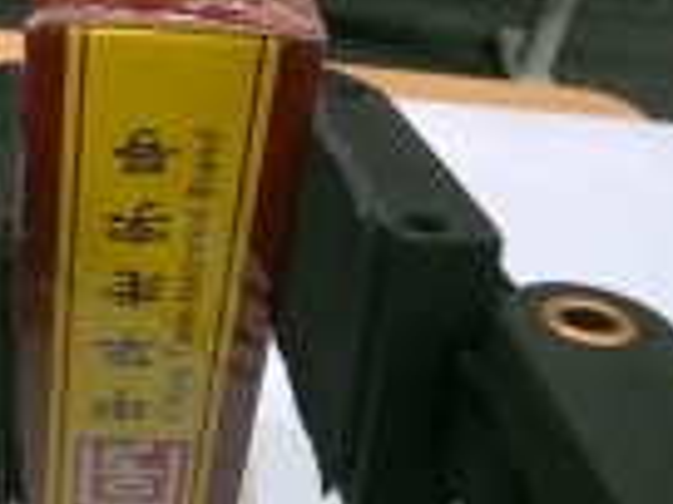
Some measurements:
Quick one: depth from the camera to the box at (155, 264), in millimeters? 91
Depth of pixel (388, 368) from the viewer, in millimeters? 83
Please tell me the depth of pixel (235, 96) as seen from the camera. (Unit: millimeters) 84
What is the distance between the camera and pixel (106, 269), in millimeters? 90
